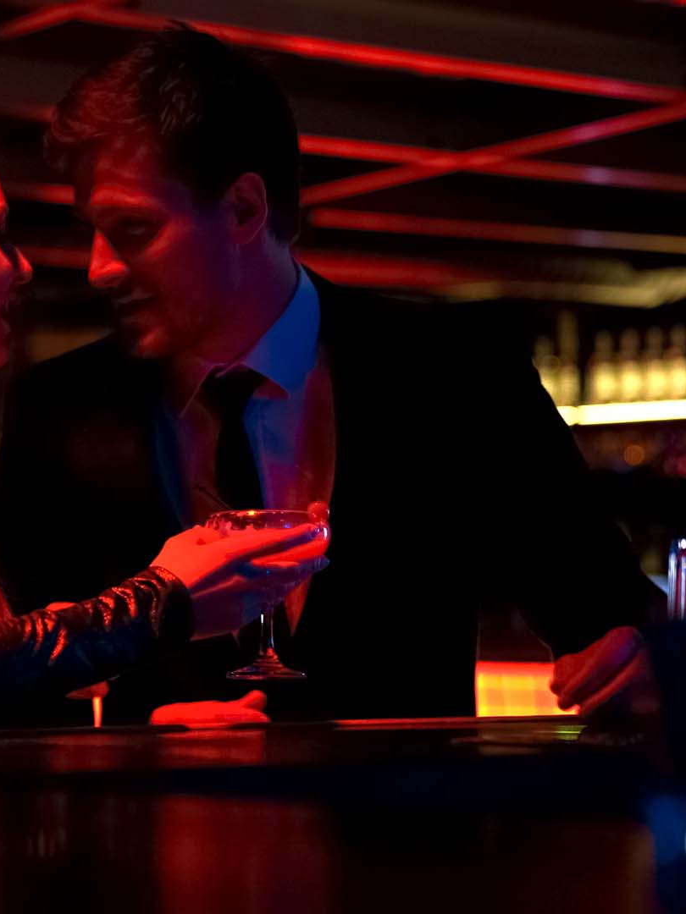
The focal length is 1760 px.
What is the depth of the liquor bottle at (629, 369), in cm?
911.7
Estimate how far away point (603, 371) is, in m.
9.234
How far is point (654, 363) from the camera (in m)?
8.953
